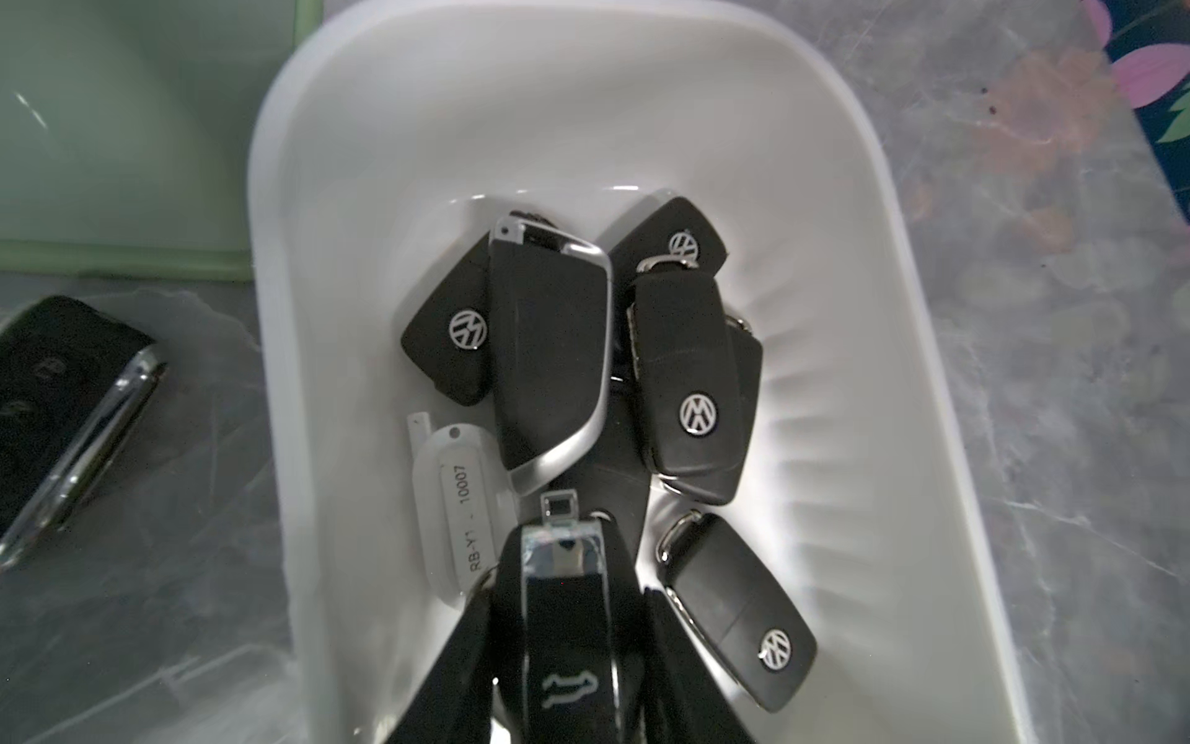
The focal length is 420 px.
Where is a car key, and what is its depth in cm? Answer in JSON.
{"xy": [566, 643], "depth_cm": 7.8}
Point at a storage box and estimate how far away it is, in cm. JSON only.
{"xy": [837, 290], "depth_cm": 13.8}
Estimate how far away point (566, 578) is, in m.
0.081
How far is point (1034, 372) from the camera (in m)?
0.224
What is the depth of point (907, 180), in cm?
22.1
